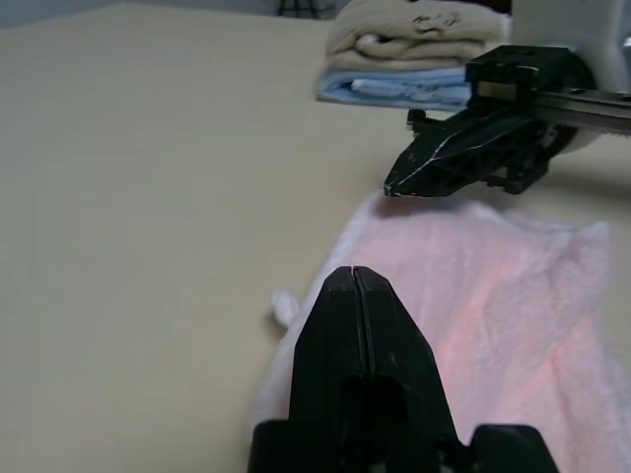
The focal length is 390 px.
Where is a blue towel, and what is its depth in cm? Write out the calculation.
Pixel: (437, 89)
Edge pixels: (393, 70), (393, 106)
Size in pixels = 106 − 70 = 36 px
True size ≈ 3.6 cm
Distance = focal length × true size / size in pixels = 390 × 3.6 / 36 = 39.0 cm
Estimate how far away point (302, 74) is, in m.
0.519
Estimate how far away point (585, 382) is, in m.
0.158
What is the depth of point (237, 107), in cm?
43.3
